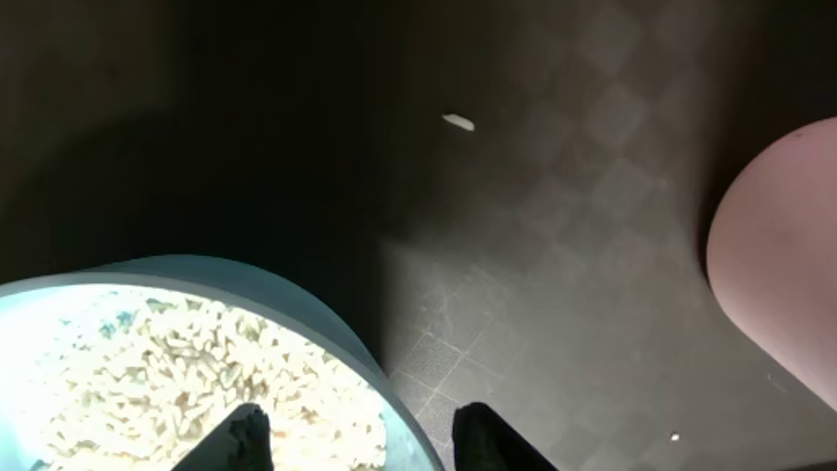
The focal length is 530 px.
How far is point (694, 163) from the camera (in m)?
0.126
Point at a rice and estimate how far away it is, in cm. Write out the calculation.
Pixel: (163, 357)
Edges: (49, 410), (379, 413)
Span in pixels = sqrt((379 - 49)**2 + (413 - 410)**2) = 330 px
Real span ~ 8.2 cm
Depth = focal length * real span / span in pixels = 530 * 8.2 / 330 = 13.2 cm
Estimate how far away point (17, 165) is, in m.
0.121
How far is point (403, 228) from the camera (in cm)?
12.9
